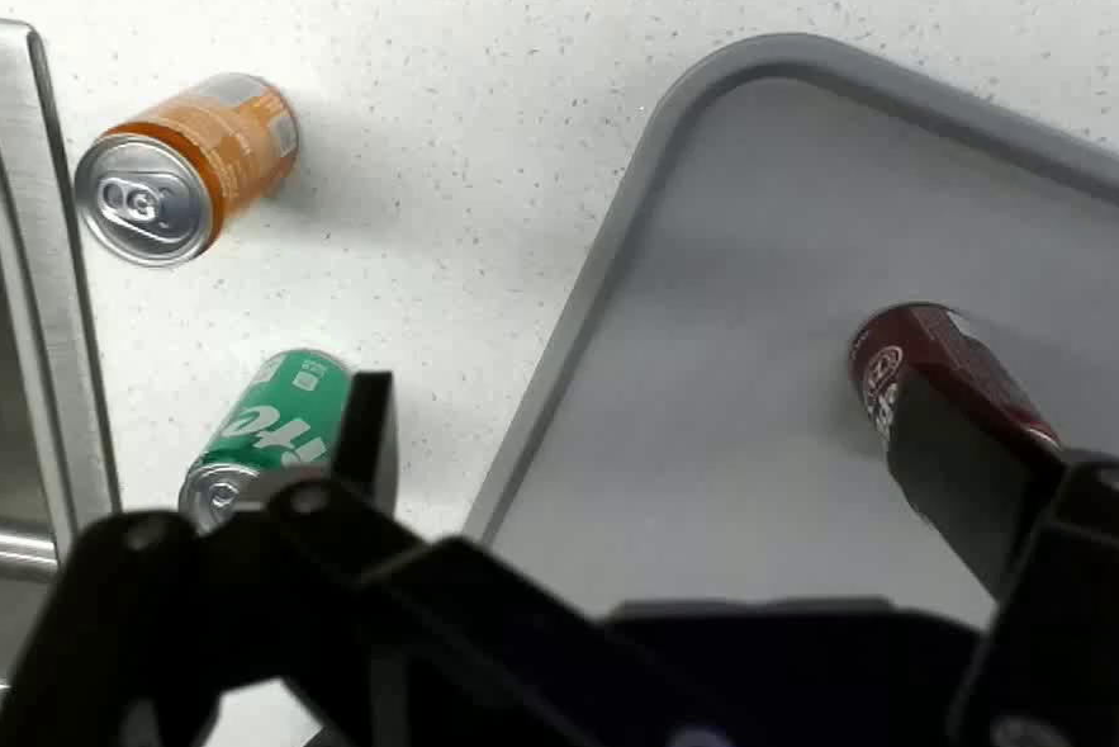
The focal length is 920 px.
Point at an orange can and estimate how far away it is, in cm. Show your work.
Pixel: (178, 168)
Opposite edges: (141, 112), (234, 217)
Size in the image = √((234 - 141)² + (217 - 112)²) = 140 px
Actual size ≈ 5.0 cm
Depth = focal length · actual size / size in the image = 920 · 5.0 / 140 = 32.9 cm
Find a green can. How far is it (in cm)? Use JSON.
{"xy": [279, 431], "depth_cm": 41.4}
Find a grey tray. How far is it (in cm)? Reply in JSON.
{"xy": [837, 190], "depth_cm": 40.7}
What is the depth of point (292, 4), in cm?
41.0
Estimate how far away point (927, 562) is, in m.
0.48
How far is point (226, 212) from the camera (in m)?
0.36
